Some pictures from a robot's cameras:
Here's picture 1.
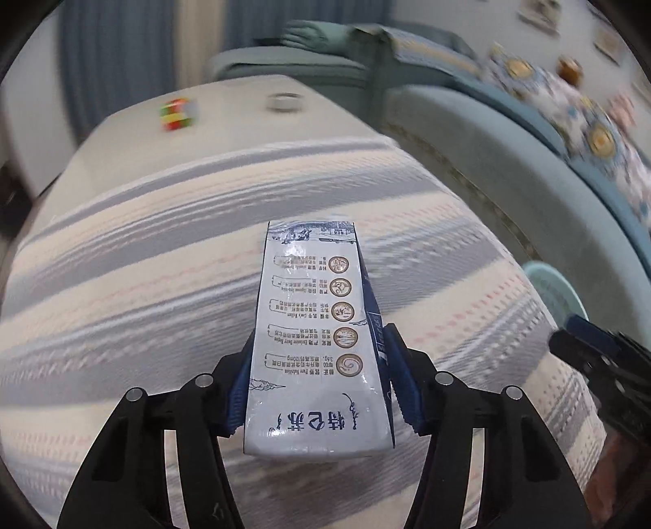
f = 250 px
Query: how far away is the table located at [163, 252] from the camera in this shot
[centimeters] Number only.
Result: 20
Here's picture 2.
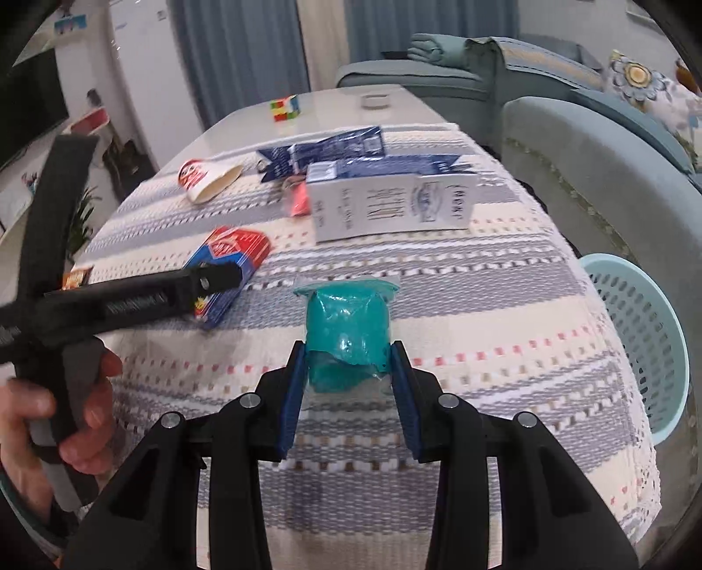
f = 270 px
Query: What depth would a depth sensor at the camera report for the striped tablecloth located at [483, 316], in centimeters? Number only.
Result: 16
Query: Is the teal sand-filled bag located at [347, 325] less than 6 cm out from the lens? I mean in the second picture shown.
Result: no
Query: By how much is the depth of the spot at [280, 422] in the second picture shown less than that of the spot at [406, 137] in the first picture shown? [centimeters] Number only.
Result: 86
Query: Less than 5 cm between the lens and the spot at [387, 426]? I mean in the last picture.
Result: no
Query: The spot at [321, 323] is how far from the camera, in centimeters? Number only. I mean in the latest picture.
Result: 12
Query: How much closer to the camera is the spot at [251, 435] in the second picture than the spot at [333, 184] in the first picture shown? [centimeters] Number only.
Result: 22
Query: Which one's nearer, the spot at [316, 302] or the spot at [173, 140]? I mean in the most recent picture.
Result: spot at [316, 302]
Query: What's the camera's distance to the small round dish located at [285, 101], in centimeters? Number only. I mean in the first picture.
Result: 43
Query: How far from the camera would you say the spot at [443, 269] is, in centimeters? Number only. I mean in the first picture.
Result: 23
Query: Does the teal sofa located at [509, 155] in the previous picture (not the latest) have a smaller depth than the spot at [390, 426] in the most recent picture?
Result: no
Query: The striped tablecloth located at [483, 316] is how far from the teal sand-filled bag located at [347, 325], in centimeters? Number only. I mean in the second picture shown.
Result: 10
